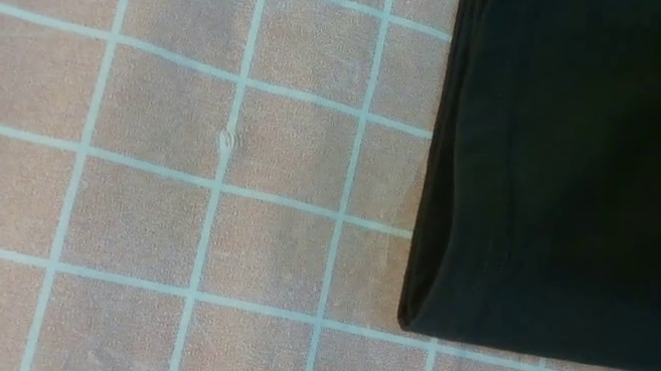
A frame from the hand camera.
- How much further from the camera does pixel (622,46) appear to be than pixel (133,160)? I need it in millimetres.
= 57
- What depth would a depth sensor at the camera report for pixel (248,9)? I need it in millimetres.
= 336
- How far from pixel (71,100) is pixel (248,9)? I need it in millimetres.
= 71
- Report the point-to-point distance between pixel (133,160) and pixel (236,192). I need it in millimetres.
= 38
